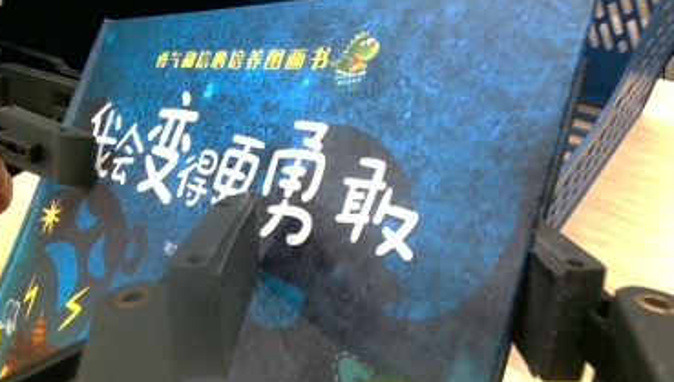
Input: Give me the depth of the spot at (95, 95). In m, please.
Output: Approximately 0.187 m.
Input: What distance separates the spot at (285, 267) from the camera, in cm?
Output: Roughly 9.2 cm.
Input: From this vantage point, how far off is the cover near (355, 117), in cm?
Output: Roughly 9.5 cm from the viewpoint.
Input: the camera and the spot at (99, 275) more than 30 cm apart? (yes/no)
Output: no
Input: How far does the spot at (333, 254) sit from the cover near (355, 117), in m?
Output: Around 0.033 m.
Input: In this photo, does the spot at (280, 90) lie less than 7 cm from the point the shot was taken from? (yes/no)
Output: no
